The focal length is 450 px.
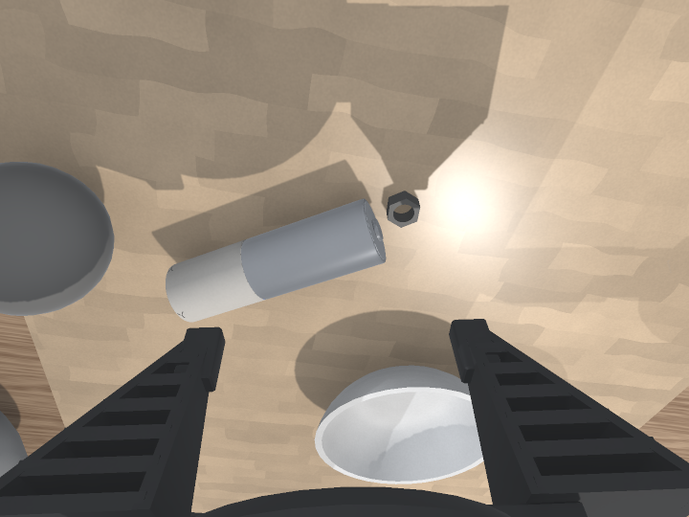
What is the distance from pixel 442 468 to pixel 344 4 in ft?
0.65

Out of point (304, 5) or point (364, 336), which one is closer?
point (304, 5)

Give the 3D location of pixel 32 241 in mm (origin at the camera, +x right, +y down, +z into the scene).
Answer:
(-76, -4, 111)

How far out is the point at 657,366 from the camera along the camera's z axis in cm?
20.3

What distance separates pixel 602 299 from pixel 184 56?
167 mm

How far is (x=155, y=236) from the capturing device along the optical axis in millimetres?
155

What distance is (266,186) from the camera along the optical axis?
0.14m

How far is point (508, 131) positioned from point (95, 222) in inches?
4.69

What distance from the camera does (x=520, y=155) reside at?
136 mm

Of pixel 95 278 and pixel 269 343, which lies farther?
pixel 269 343

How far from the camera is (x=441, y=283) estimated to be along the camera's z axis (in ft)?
0.56

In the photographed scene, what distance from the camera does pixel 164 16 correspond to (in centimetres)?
11.1

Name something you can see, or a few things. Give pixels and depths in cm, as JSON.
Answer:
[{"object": "battery", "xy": [277, 262], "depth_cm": 13.7}, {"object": "ball", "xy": [49, 238], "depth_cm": 11.3}, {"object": "bowl", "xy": [401, 427], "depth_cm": 22.4}, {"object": "nut", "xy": [405, 216], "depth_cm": 14.7}]

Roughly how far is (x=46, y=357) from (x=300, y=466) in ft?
0.47

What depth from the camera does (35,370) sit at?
202 millimetres

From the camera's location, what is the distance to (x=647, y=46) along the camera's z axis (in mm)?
117

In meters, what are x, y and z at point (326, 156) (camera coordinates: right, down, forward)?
(-0.005, -0.031, 0.136)

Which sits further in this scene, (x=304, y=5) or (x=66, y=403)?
(x=66, y=403)
